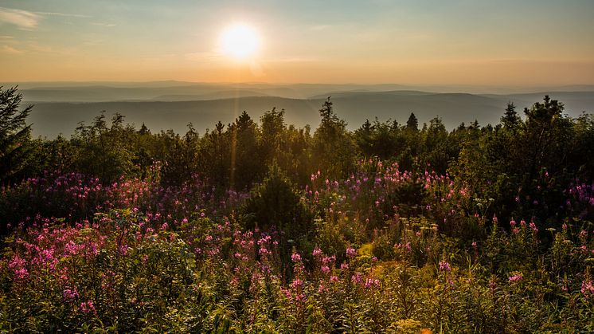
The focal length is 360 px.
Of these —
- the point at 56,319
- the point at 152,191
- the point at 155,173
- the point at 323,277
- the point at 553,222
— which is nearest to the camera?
the point at 56,319

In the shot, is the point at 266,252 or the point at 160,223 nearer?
the point at 266,252

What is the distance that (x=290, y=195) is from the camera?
9.09m

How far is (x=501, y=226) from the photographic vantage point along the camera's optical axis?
24.6 feet

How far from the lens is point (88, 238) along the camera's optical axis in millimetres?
6305

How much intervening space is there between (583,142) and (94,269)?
12.6 metres

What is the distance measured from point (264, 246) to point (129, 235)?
270cm

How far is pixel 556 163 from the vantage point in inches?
362

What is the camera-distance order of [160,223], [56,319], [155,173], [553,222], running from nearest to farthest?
[56,319], [553,222], [160,223], [155,173]

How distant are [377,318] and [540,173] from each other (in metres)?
6.59

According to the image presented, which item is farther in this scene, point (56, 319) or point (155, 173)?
point (155, 173)

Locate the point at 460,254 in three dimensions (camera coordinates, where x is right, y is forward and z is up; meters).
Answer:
(2.90, 6.31, -1.55)

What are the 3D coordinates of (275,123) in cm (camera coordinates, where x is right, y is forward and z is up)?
(-100, 1683, 207)

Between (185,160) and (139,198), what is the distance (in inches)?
115

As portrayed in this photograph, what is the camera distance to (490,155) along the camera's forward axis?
31.1ft

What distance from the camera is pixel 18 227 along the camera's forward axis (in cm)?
832

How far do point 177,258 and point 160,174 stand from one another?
31.6ft

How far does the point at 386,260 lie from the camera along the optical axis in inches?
269

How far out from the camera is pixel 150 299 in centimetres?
419

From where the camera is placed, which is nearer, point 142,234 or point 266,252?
point 266,252

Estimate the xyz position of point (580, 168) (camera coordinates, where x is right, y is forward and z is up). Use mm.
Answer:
(6939, 8719, -39)

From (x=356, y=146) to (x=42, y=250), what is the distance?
504 inches

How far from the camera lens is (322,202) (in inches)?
383
